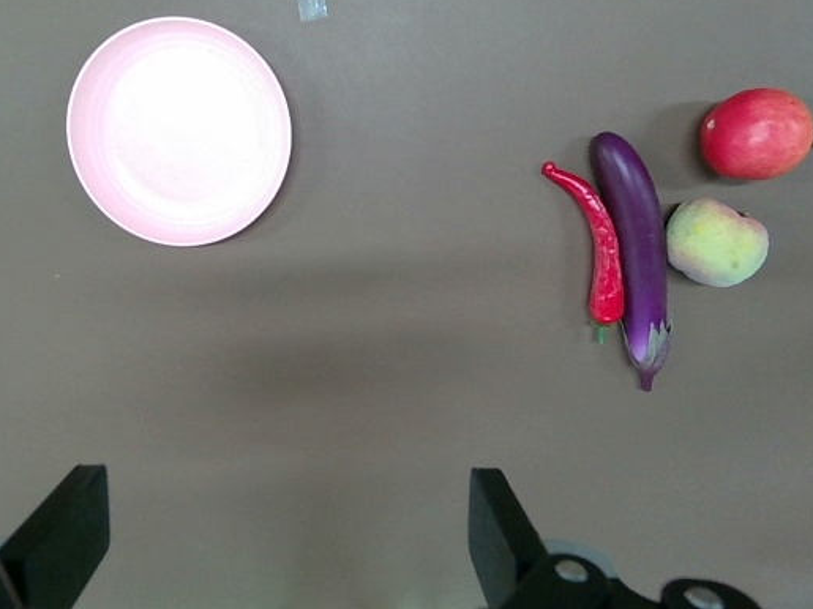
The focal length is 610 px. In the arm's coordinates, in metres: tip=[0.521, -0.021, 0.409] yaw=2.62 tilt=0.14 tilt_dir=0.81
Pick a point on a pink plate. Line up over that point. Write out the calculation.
Pink plate: at (179, 117)
Where the gripper would land: (333, 217)
Offset right in the picture ≈ -0.137 m
Offset up in the picture ≈ 0.093 m
Picture right, in the arm's axes = (cos(yaw), sin(yaw)) = (cos(2.62), sin(2.62)) = (-0.867, 0.498)
Picture up, in the arm's axes = (-sin(yaw), cos(yaw)) = (-0.498, -0.867)
Move = offset right × picture right + offset up × picture up = -0.137 × (-0.867, 0.498) + 0.093 × (-0.498, -0.867) = (0.072, -0.149) m
New position = tip + move = (0.521, -0.021) + (0.072, -0.149) = (0.593, -0.170) m
Length of the move = √(0.072² + (-0.149)²) = 0.165 m
Already lined up (within 0.02 m)? 0.165 ≥ 0.02, so no
